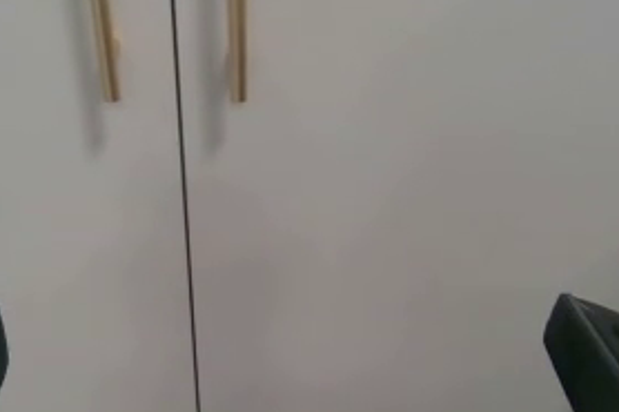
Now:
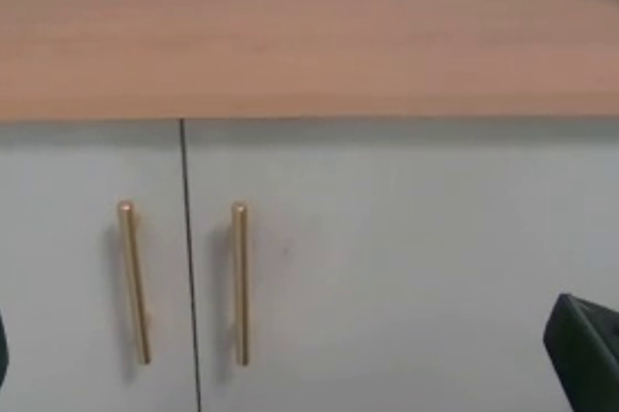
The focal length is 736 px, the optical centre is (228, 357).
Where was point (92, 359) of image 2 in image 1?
[47, 109]
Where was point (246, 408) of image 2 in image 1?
[242, 191]
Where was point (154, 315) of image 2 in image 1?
[125, 35]
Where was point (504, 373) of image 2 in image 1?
[567, 133]
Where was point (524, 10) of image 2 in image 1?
out of view
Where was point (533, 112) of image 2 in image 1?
out of view
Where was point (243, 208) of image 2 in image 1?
out of view
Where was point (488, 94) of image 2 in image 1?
out of view
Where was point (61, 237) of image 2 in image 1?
out of view
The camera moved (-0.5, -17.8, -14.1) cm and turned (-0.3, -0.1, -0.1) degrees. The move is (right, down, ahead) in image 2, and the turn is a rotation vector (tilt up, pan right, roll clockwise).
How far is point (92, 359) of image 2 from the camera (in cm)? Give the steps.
In image 1: (47, 109)
Lens distortion: small
With the camera's turn undone = (47, 109) rotated by (0.3, 0.1, 0.1) degrees = (48, 104)
Disparity in y = 104 − 359 = -255 px
Pixels from centre = 104 − 357 = -253 px
Depth = (focal length × move down − pixels from centre × move ahead) ÷ disparity = (736 × (-17.8) − (-253) × (-14.1)) ÷ (-255) = (-13100.8 − 3567.3) ÷ (-255) = -16668.1 ÷ (-255) = 65.4 cm
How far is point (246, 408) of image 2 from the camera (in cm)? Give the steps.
In image 1: (242, 191)
Lens distortion: small
With the camera's turn undone = (242, 191) rotated by (0.3, 0.1, 0.1) degrees = (244, 187)
Disparity in y = 187 − 408 = -221 px
Pixels from centre = 187 − 357 = -170 px
Depth = (focal length × move down − pixels from centre × move ahead) ÷ disparity = (736 × (-17.8) − (-170) × (-14.1)) ÷ (-221) = (-13100.8 − 2397) ÷ (-221) = -15497.8 ÷ (-221) = 70.1 cm
